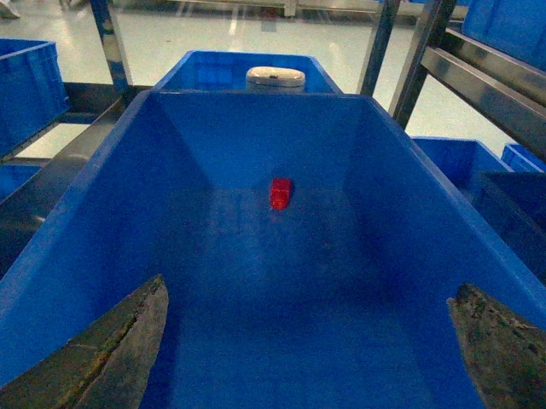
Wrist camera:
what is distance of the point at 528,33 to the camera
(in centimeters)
70.2
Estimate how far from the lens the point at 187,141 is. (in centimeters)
55.4
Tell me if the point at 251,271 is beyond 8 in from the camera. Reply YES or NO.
YES.
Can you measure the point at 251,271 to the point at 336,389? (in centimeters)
18.3
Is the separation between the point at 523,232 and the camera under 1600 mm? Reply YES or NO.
YES.
